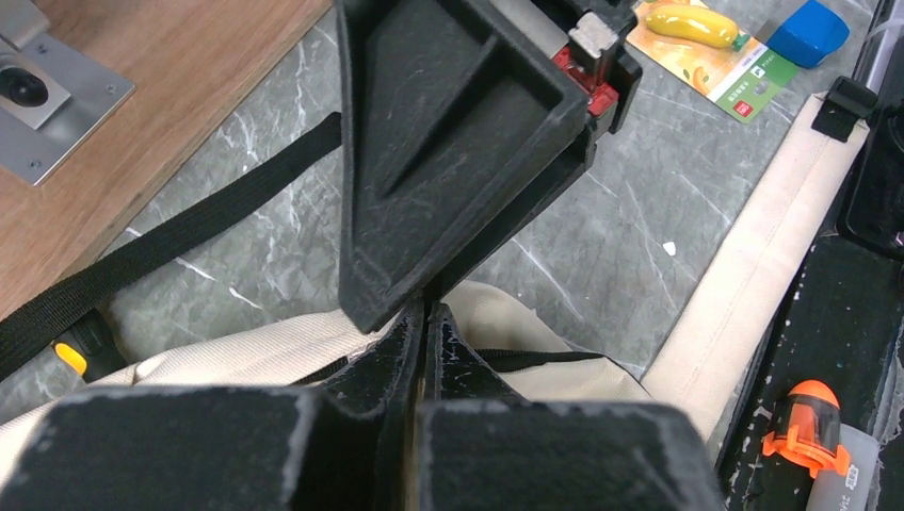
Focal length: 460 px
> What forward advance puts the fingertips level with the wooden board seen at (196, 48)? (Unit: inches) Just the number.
10.6
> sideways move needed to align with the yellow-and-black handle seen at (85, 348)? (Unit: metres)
left 0.210
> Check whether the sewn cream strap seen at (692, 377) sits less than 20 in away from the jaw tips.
Yes.
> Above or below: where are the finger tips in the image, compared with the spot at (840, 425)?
Above.
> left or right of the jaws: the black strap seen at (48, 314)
left
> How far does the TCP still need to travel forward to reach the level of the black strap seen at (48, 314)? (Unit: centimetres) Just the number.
5.9
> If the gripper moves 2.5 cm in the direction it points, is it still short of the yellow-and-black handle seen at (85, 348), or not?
Yes.
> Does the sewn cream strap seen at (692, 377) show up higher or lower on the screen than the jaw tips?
Lower.
